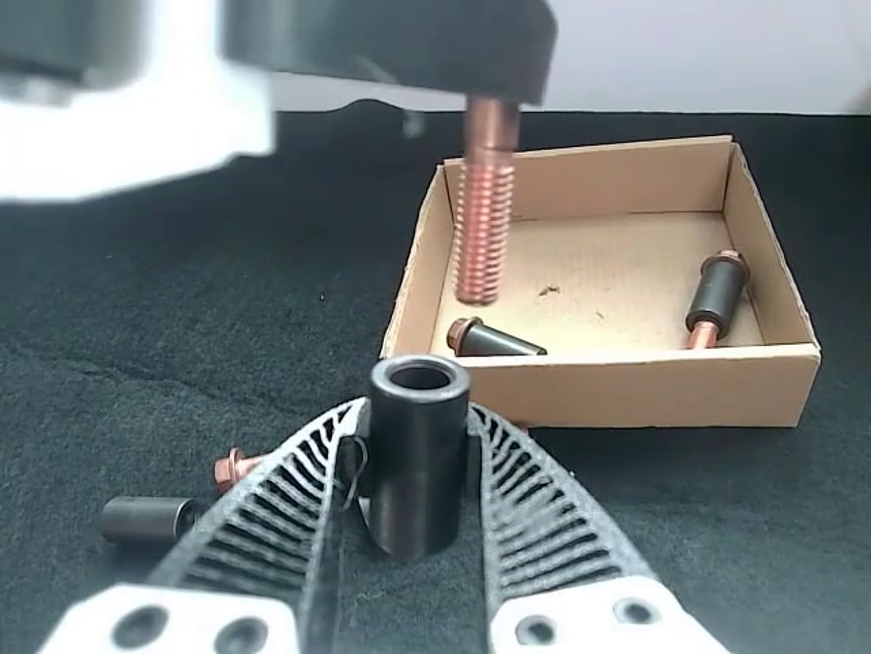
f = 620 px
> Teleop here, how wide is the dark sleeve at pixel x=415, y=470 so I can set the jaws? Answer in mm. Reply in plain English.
Measured across, the dark sleeve at pixel x=415, y=470 comes to 19 mm.
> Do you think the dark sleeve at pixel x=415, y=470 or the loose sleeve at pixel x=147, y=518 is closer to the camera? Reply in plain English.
Of the loose sleeve at pixel x=147, y=518 and the dark sleeve at pixel x=415, y=470, the one nearer the lens is the dark sleeve.
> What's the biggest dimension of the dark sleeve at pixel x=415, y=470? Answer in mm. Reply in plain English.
Based on the photo, the length of the dark sleeve at pixel x=415, y=470 is estimated at 42 mm.
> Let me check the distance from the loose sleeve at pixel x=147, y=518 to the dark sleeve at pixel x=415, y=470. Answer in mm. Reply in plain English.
A straight line from the loose sleeve at pixel x=147, y=518 to the dark sleeve at pixel x=415, y=470 would be 178 mm long.
